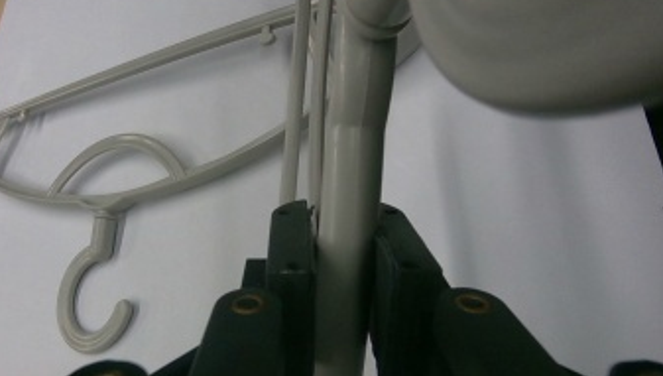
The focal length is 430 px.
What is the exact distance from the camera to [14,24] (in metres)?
0.412

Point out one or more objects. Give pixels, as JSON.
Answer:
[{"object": "grey hanger", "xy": [345, 266]}]

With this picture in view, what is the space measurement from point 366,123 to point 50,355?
263 mm

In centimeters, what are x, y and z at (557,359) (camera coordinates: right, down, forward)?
(8.0, 6.1, 15.5)

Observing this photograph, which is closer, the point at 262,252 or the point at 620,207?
the point at 620,207

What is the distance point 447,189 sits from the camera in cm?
19.2

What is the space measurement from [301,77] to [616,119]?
0.457 ft

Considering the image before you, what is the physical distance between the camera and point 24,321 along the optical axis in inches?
10.29

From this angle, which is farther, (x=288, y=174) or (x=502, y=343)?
(x=288, y=174)

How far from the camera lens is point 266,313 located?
68 mm

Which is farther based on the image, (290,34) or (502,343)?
(290,34)

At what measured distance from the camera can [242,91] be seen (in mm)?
260

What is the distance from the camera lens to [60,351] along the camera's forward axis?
0.790 feet

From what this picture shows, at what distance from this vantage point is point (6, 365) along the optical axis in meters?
0.254

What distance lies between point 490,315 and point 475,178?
0.128 metres

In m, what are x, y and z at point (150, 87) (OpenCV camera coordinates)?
(-0.128, -0.071, 0.296)

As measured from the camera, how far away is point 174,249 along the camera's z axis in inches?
9.32

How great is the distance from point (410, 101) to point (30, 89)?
33.9cm
